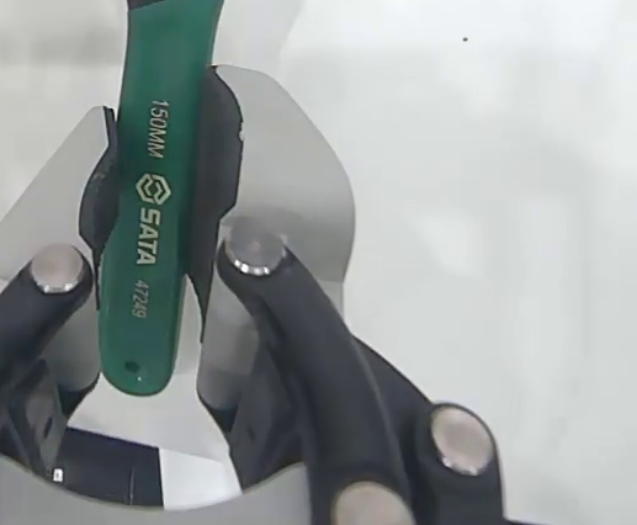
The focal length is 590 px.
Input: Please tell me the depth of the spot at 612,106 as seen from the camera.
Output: 15 centimetres
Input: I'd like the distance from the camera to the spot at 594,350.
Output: 17 centimetres
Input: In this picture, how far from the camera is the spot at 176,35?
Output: 11 centimetres
